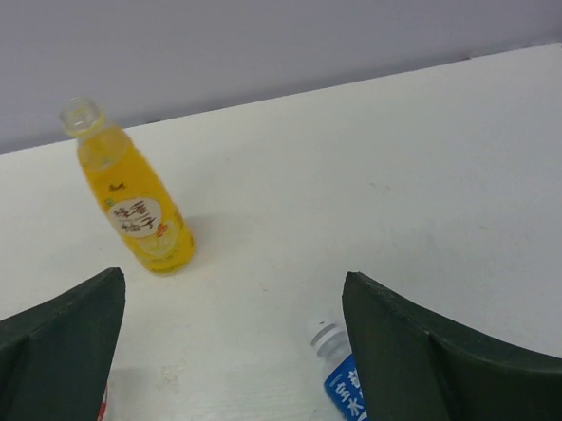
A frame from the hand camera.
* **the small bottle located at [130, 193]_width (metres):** 0.054
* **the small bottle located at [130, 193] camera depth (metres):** 0.350
